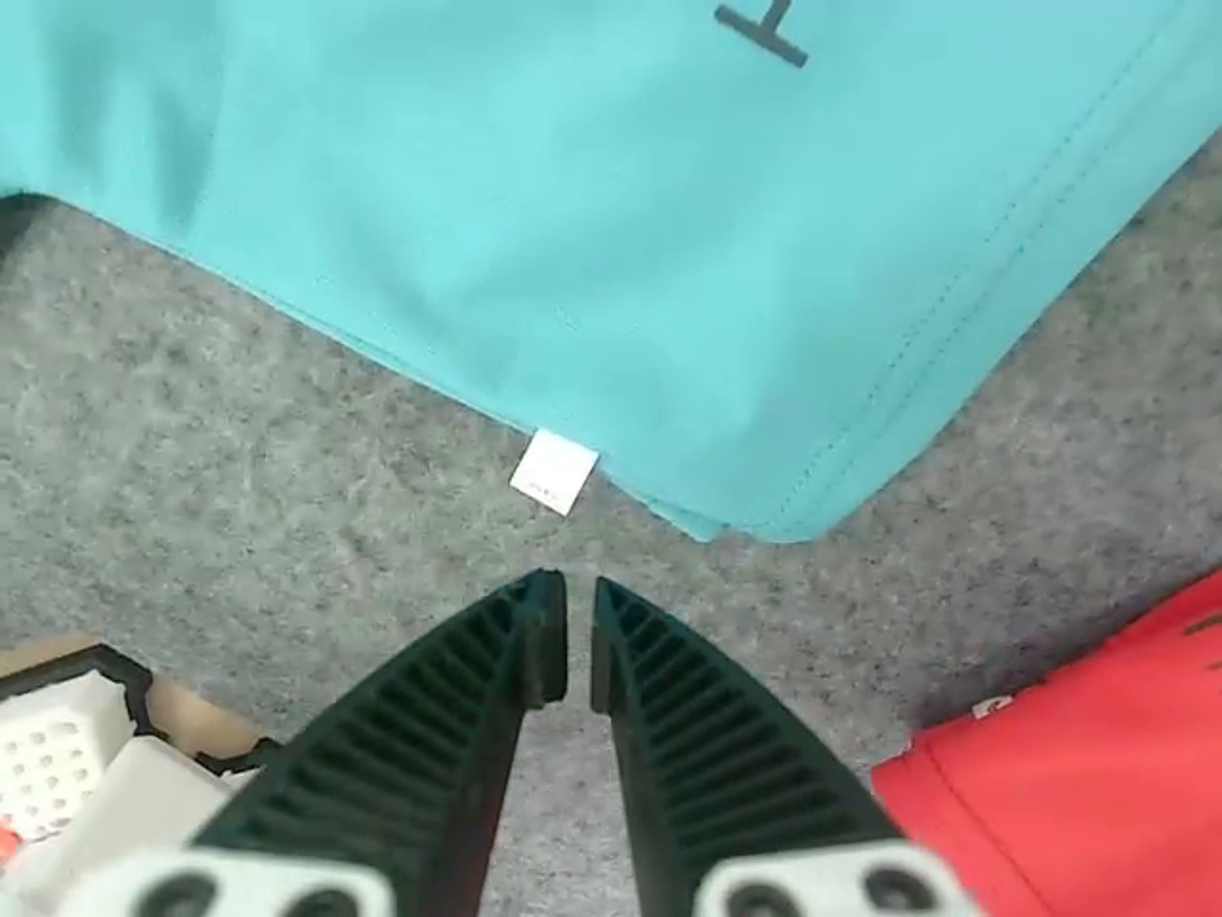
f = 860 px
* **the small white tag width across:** 0.016 meters
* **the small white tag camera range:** 0.202 meters
